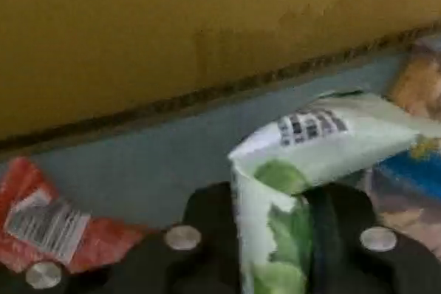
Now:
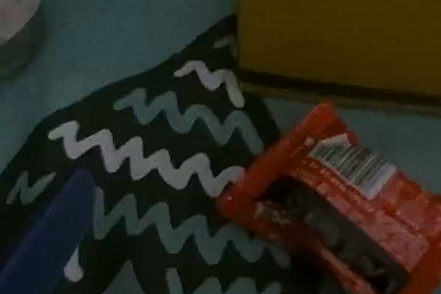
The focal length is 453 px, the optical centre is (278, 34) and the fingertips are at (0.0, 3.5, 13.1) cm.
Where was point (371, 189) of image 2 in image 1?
[67, 250]
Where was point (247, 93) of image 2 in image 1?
out of view
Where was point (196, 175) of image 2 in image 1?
out of view
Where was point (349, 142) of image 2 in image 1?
[48, 197]
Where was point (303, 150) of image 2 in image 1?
[2, 221]
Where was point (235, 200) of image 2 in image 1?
out of view
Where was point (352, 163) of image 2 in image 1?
[40, 227]
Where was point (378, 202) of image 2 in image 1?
[77, 261]
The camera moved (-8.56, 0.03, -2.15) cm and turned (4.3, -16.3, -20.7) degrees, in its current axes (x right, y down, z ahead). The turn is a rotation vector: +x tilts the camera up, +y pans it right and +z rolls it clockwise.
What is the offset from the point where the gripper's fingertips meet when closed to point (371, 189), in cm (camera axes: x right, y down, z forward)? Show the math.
Same point in image 1: (67, 250)
Lens distortion: too large to triangulate
Estimated depth ≈ 15.3 cm
Right of the camera ≈ 3.3 cm
Down from the camera ≈ 5.6 cm
Offset = (right, down, depth) − fingertips = (3.3, 5.6, 15.3) − (0.0, 3.5, 13.1) = (3.3, 2.1, 2.2) cm
Between the fingers? no
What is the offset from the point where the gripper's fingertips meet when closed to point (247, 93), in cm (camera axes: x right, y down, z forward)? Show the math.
Same point in image 1: out of view, so can't triangulate
Estimated depth ≈ 20.1 cm
Right of the camera = (x − centre x) × depth / focal length = (247 − 278) × 20.1 / 453 = -1.4 cm
Down from the camera = (y − centre y) × depth / focal length = (93 − 34) × 20.1 / 453 = 2.6 cm
Offset = (right, down, depth) − fingertips = (-1.4, 2.6, 20.1) − (0.0, 3.5, 13.1) = (-1.4, -0.9, 7.0) cm
Between the fingers? no
